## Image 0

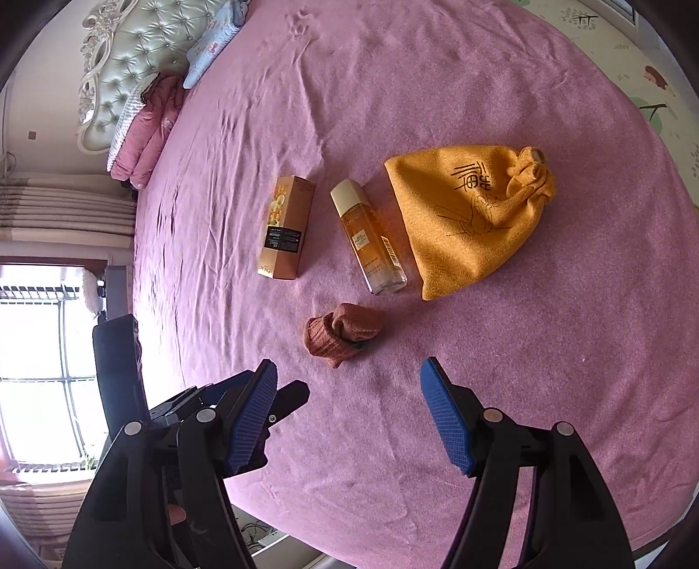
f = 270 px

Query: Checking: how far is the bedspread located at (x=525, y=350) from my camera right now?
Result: 6.8 inches
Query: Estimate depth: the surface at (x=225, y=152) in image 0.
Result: 19.5 inches
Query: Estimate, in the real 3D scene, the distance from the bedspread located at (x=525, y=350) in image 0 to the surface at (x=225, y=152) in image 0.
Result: 24.6 inches
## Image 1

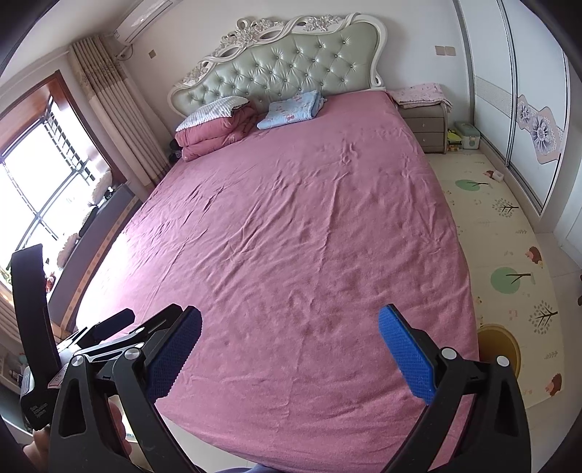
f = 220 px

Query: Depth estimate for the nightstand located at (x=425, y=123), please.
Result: 51.0 inches
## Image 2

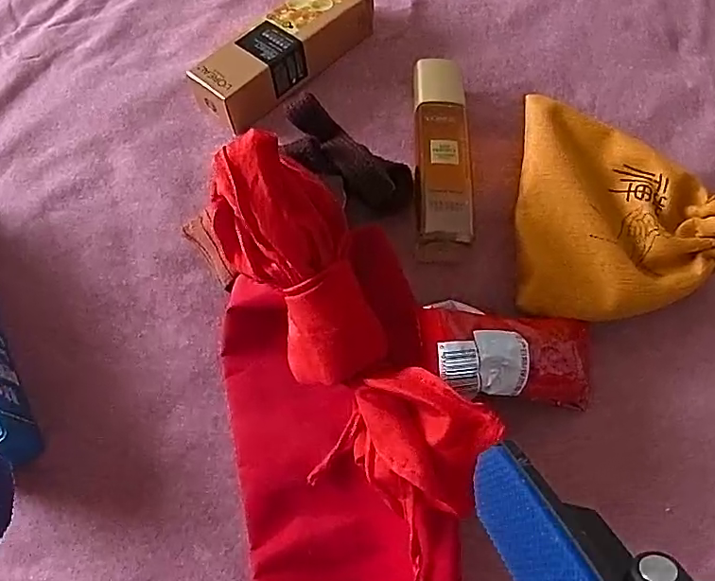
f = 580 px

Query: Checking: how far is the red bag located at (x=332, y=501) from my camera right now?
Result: 9.3 inches
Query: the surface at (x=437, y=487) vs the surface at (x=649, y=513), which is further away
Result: The surface at (x=649, y=513)
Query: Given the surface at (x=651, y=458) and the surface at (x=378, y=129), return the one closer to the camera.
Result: The surface at (x=651, y=458)
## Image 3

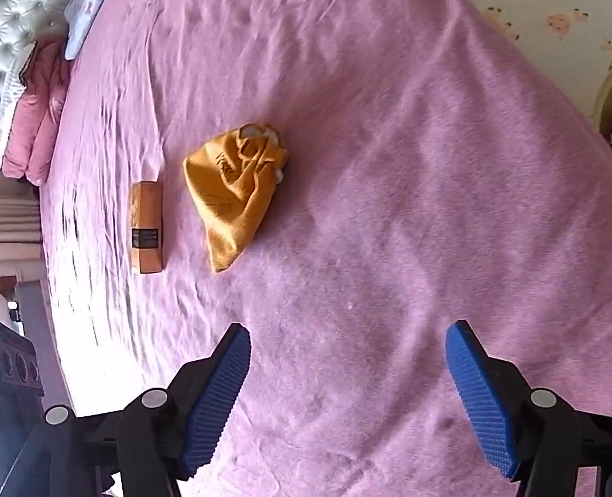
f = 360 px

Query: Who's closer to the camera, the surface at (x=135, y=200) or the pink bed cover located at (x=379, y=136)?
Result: The pink bed cover located at (x=379, y=136)
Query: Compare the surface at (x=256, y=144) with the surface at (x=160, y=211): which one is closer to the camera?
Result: The surface at (x=256, y=144)
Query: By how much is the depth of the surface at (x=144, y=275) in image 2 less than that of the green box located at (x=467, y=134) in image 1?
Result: 39.2 inches
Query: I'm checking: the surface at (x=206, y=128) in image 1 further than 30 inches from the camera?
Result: Yes
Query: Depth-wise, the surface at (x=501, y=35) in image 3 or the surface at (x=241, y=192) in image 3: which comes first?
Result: The surface at (x=501, y=35) in image 3
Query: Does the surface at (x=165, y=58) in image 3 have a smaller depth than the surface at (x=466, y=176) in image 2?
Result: No
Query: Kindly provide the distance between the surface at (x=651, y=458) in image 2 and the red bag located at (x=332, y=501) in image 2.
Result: 6.6 inches
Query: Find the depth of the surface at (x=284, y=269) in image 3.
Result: 11.9 inches
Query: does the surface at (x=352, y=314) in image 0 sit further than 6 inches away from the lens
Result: Yes
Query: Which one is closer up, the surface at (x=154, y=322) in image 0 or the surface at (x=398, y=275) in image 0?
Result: The surface at (x=398, y=275) in image 0
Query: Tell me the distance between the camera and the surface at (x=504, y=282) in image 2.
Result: 11.8 inches
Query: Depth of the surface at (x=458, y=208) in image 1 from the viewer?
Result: 42.4 inches
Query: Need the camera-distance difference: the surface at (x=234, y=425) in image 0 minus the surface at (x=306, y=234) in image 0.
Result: -10.0 inches
